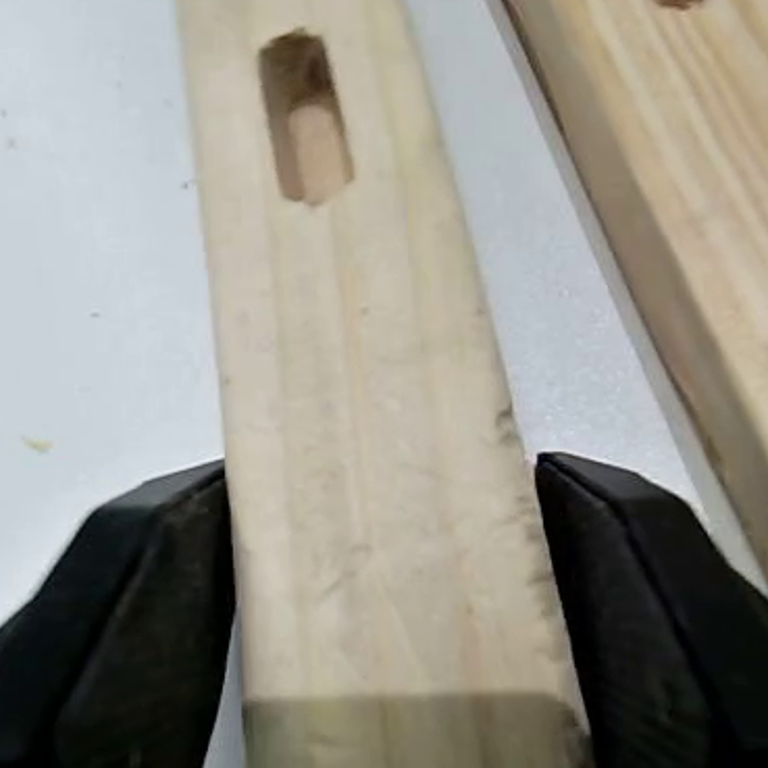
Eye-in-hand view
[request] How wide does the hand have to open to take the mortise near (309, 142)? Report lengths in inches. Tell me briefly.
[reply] My estimate is 0.5 in.
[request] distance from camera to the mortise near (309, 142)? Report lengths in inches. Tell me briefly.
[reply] Depth: 4.1 in.
